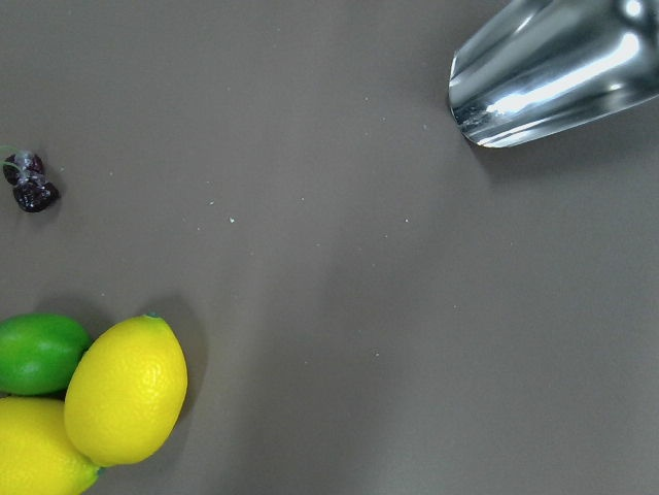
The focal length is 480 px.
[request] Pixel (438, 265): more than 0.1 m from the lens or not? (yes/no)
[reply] Yes.
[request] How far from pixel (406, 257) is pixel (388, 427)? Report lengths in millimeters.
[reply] About 108 mm.
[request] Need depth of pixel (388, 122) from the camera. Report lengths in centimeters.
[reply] It's 31.9 cm away.
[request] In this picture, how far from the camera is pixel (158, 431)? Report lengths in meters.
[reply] 0.278 m.
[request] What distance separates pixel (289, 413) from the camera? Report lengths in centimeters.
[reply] Somewhere near 31.1 cm.
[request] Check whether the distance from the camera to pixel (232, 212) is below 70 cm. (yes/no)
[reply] Yes.
